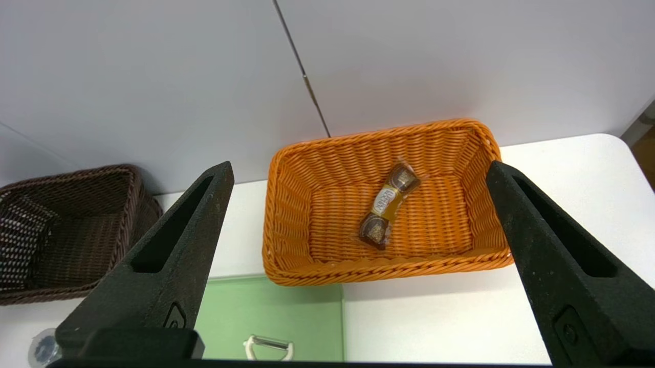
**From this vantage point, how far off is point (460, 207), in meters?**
0.456 meters

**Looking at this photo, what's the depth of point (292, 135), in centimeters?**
46.2 centimeters

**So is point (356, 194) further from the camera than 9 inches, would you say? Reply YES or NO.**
YES

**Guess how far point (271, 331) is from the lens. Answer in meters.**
0.445 meters

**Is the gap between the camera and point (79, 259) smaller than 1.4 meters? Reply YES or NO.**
YES

